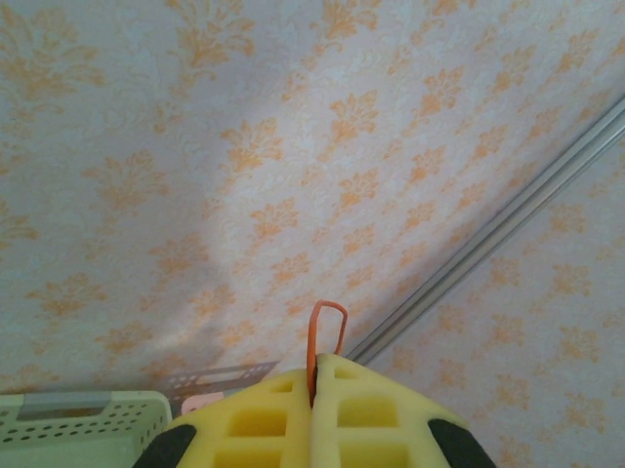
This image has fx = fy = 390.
(1) Are the camera and the spot at pixel (x=229, y=400) separated by more than 4.5 in?
Solution: No.
(2) is the spot at pixel (x=179, y=111) closer than 6 in to the camera
Solution: No.
(3) Work out how far the spot at pixel (x=51, y=322) is from the camera's viewpoint.
Solution: 12.9 in, roughly.
